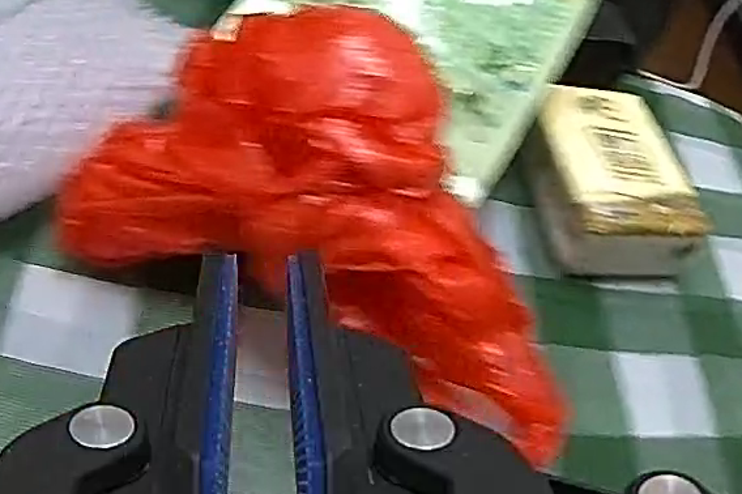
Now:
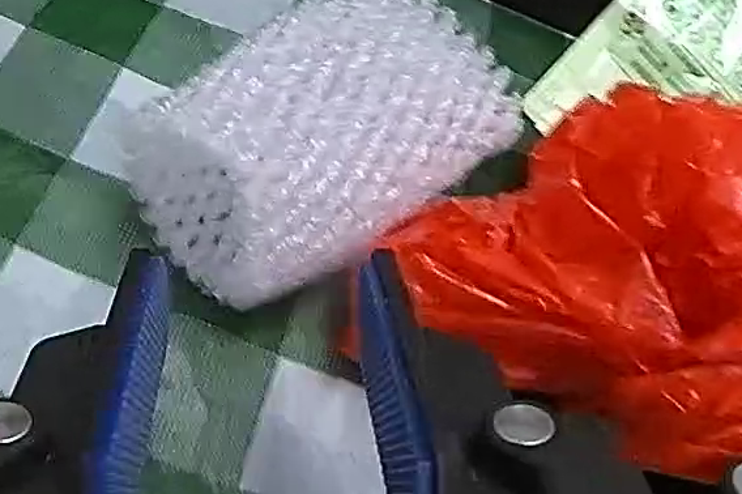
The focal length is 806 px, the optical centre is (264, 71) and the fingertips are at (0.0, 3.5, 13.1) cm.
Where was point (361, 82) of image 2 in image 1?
[46, 53]
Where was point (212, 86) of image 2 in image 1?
out of view
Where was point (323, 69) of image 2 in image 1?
[17, 48]
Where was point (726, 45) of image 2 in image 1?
out of view
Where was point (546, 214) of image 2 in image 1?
[189, 119]
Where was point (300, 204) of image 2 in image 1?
out of view
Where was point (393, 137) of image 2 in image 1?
[75, 86]
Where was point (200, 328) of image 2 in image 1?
out of view
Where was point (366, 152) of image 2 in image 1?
[51, 99]
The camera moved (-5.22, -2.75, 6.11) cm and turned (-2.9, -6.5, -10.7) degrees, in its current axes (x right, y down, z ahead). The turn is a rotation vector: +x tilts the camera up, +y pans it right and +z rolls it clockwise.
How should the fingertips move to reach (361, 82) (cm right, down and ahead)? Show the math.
Same point in image 1: (46, 53)
Lens distortion: small
Without the rotation = (46, 53) rotated by (2.9, 6.5, 10.7) degrees = (151, -18)
Disparity in x = 151 - 361 = -210 px
Pixels from centre = 151 - 264 = -113 px
Depth = (focal length * move right - pixels from centre * move ahead) / disparity = (806 * (-5.22) - (-113) * 6.11) / (-210) = (-4207.32 - (-690.43)) / (-210) = -3516.89 / (-210) = 16.7 cm
Right of the camera = (x - centre x) * depth / focal length = (361 - 264) * 16.7 / 806 = 2.0 cm
Down from the camera = (y - centre y) * depth / focal length = (82 - 71) * 16.7 / 806 = 0.2 cm
From the fingertips = (right, down, depth) - fingertips = (2.0, 0.2, 16.7) - (0.0, 3.5, 13.1) = (2.0, -3.3, 3.6) cm
Between the fingers? no
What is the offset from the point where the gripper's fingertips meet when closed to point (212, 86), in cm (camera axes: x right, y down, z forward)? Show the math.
Same point in image 1: out of view, so can't triangulate
Depth by eye: about 15.4 cm
Right of the camera = (x - centre x) * depth / focal length = (212 - 264) * 15.4 / 806 = -1.0 cm
Down from the camera = (y - centre y) * depth / focal length = (86 - 71) * 15.4 / 806 = 0.3 cm
From the fingertips = (right, down, depth) - fingertips = (-1.0, 0.3, 15.4) - (0.0, 3.5, 13.1) = (-1.0, -3.2, 2.3) cm
Between the fingers? no
